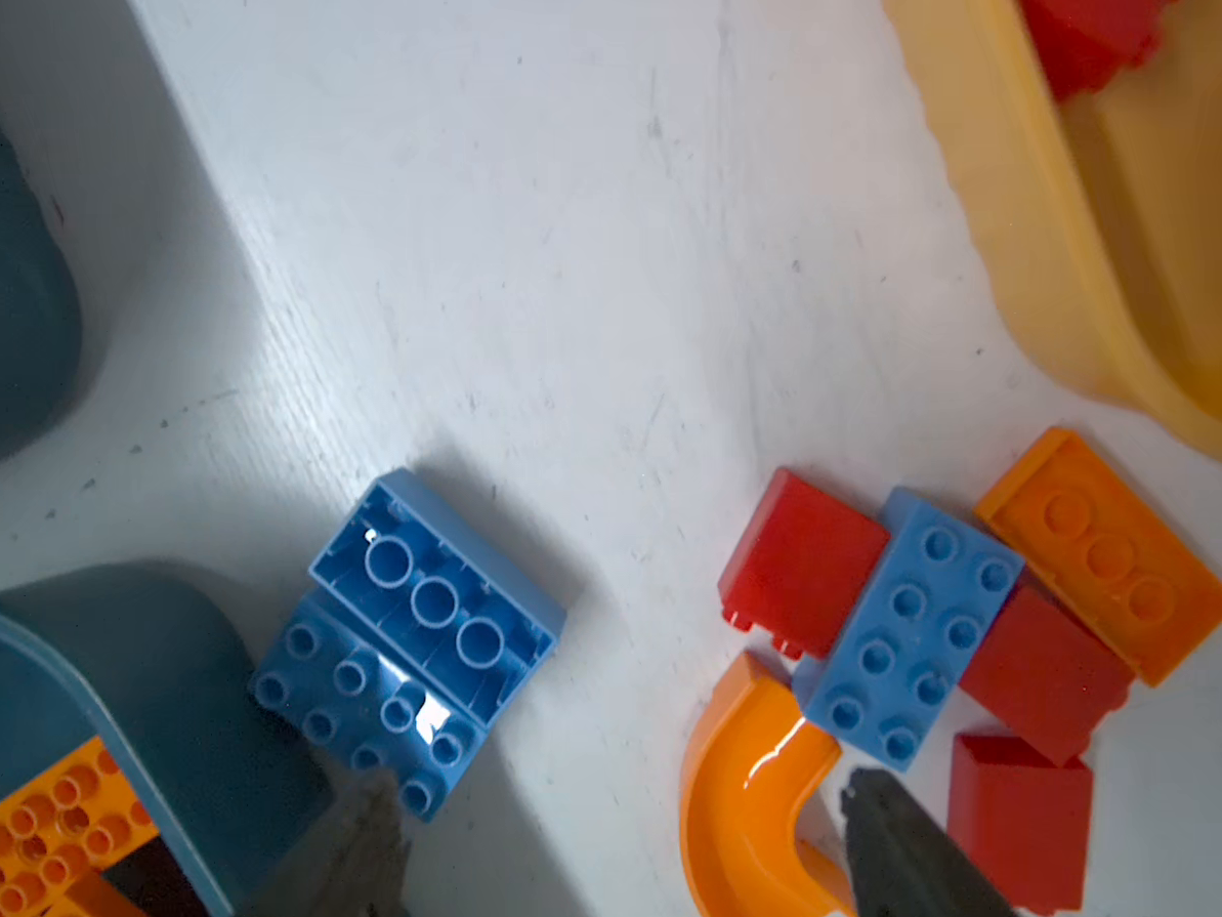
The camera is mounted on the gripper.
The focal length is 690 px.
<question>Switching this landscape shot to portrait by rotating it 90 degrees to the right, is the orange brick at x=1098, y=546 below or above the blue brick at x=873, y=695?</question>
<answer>below</answer>
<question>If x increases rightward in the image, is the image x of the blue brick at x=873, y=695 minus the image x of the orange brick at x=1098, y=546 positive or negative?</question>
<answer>negative</answer>
